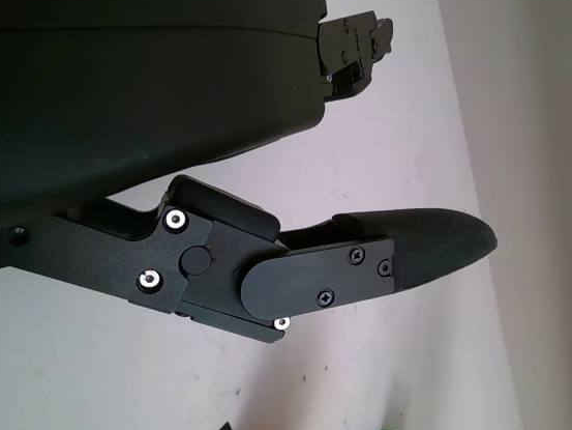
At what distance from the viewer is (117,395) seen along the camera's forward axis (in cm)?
14.4

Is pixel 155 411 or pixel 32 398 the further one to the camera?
pixel 155 411

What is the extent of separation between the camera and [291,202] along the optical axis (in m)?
0.217

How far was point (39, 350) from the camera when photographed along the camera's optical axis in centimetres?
12.7

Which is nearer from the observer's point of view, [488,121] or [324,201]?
[324,201]

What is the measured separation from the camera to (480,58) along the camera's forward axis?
41.4 centimetres

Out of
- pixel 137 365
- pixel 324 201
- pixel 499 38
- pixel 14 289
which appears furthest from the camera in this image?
pixel 499 38

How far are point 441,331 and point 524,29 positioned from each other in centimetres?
30.3

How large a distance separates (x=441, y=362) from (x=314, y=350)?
18.6cm

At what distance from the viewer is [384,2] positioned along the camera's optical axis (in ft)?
1.015

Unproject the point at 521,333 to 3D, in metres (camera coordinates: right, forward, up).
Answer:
(0.315, 0.534, -0.157)

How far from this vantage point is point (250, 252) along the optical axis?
0.260ft

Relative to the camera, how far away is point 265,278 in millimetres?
79

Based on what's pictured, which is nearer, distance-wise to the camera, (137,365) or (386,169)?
(137,365)

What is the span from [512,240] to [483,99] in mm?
175

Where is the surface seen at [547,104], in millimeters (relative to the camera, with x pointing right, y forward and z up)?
(269, 410, 114)

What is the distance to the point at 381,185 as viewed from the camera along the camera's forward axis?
29.2 cm

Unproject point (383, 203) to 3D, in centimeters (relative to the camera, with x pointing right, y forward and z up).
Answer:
(7.0, 29.2, 0.8)

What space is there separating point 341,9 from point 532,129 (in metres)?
0.281

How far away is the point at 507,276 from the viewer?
50.6cm

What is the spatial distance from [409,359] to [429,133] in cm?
19.5

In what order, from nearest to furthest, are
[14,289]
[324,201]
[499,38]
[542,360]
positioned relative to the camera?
1. [14,289]
2. [324,201]
3. [499,38]
4. [542,360]

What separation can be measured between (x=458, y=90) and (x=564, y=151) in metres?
0.129
